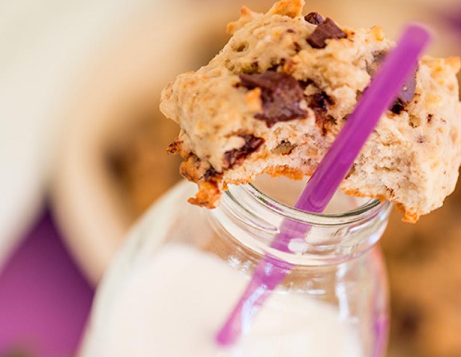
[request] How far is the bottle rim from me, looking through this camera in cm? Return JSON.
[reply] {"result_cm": 28.2}
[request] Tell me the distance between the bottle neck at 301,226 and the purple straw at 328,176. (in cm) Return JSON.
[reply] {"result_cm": 2.7}
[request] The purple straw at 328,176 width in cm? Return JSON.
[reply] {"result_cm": 0.7}
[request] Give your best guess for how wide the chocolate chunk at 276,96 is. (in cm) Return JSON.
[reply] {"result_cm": 1.4}
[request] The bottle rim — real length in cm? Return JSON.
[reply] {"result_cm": 4.5}
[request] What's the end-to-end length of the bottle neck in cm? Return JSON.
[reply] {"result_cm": 4.8}
